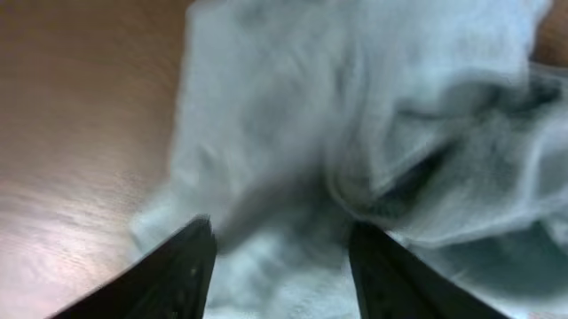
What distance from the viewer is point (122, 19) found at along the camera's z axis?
15.9 centimetres

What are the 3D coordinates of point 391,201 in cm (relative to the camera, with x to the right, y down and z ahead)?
(4.1, 1.6, 10.6)

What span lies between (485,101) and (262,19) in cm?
10.6

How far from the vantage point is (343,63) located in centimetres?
12.2

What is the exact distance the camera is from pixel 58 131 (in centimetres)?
17.6

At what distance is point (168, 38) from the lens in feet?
0.52

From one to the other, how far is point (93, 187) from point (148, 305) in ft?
0.49

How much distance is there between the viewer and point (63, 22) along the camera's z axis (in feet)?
0.53

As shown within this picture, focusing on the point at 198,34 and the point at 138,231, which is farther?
the point at 138,231

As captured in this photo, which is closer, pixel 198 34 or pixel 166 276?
pixel 166 276

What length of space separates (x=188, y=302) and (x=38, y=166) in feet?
0.54

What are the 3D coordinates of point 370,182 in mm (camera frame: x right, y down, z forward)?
(33, 9, 107)

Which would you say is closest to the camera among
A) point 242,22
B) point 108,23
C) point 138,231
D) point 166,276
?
point 166,276

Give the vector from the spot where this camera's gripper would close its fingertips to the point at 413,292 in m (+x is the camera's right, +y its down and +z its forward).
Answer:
(0.029, -0.006, -0.033)

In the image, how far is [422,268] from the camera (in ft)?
0.22

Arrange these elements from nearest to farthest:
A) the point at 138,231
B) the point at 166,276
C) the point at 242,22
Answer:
the point at 166,276 → the point at 242,22 → the point at 138,231

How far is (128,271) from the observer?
0.07 m

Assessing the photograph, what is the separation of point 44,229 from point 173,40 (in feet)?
0.50

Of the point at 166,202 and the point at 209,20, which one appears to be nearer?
the point at 209,20

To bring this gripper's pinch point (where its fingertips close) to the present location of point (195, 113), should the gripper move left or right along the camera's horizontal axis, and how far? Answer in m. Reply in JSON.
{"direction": "left", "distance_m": 0.047}

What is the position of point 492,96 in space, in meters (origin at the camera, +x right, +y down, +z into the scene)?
(0.091, -0.027, 0.123)

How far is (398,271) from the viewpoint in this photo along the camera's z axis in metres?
0.07

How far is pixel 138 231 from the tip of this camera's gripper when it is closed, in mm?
127

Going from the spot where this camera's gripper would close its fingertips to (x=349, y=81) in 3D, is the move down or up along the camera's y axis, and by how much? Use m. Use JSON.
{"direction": "up", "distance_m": 0.068}

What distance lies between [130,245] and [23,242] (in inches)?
3.08

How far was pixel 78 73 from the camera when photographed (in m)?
0.17
